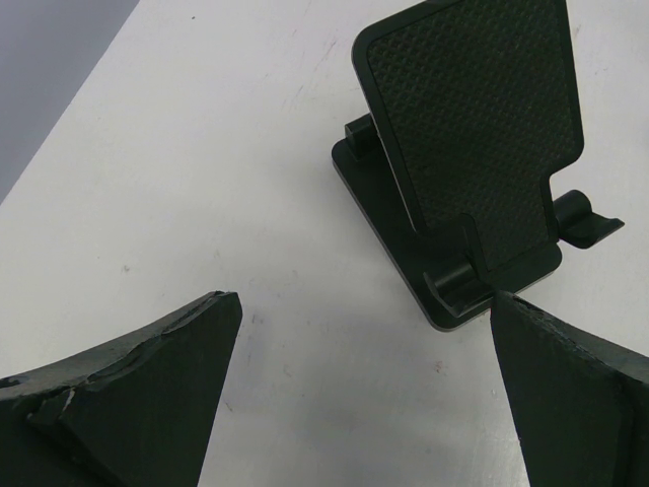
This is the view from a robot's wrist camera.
### What distance separates the spot at pixel (168, 222) from the camera in centimetres?
approx. 25.1 centimeters

### How far from the camera would you say the spot at pixel (40, 176) is in centimetres?
approx. 27.4 centimeters

### Can you tell how far the spot at pixel (315, 262) is from the camera in centimetres?
approx. 23.1 centimeters

### i need the depth for the spot at pixel (170, 192)
Give it in centimetres.
approx. 25.8 centimeters

### Looking at this photo, what's the depth of the spot at pixel (361, 286) in centimetres?
approx. 22.2 centimeters

### The spot at pixel (355, 394) or the spot at pixel (611, 80), which one's closer?
the spot at pixel (355, 394)

### how far is it the spot at pixel (170, 192) to the spot at pixel (168, 222)
Give it in centimetres.
approx. 1.9 centimeters

